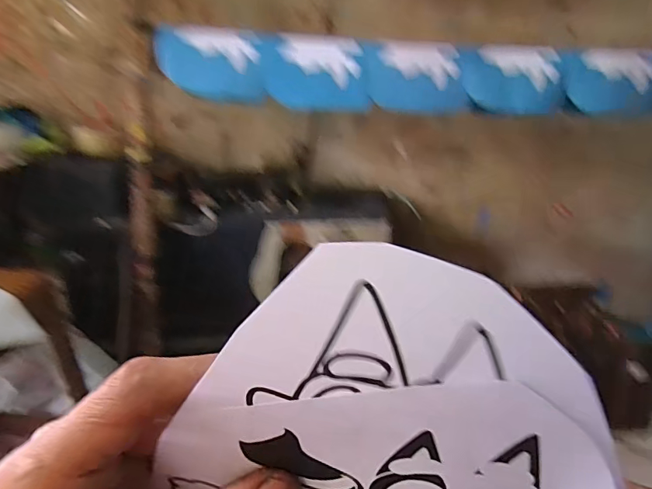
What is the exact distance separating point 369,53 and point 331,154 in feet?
1.195

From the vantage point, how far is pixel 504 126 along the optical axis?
114.0cm

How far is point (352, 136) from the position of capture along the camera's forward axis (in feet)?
3.783

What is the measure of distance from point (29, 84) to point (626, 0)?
1377 mm

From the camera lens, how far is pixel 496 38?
3.532ft

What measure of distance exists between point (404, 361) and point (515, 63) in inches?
34.02

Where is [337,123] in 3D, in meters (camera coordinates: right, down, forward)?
(0.027, -0.294, 1.129)

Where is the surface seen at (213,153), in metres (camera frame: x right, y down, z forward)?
(-0.277, -0.226, 1.146)

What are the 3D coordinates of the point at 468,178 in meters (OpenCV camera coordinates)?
(0.371, -0.171, 1.206)

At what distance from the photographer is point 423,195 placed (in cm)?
123.7

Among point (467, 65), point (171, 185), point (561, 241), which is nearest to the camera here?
point (467, 65)

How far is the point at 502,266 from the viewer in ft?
3.923

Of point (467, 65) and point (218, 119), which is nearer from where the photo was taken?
point (467, 65)

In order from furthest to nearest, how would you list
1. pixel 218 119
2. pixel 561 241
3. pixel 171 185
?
1. pixel 561 241
2. pixel 218 119
3. pixel 171 185

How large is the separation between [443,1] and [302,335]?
1.103 m

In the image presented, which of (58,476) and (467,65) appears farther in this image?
(467,65)

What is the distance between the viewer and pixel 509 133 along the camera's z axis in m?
1.139

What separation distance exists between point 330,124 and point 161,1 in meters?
0.451

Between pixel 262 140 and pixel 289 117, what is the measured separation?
0.085 metres

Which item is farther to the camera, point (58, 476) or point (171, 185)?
point (171, 185)

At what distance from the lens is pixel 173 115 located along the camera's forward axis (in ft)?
3.671

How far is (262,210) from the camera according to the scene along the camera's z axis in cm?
98.0

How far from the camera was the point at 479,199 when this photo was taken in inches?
47.68
